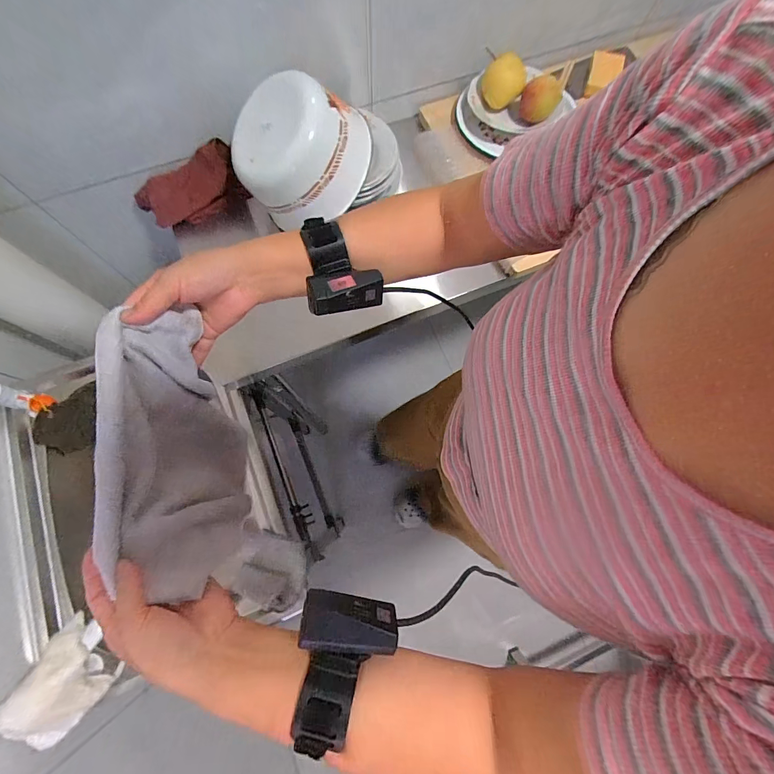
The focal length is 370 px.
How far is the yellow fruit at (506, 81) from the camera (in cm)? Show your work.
Edge pixels: (503, 53), (503, 109)
True span ≈ 10.7 cm
Span in pixels = 109 - 53 = 56 px
Distance from the camera = focal length × true span / span in pixels = 370 × 10.7 / 56 = 70.7 cm
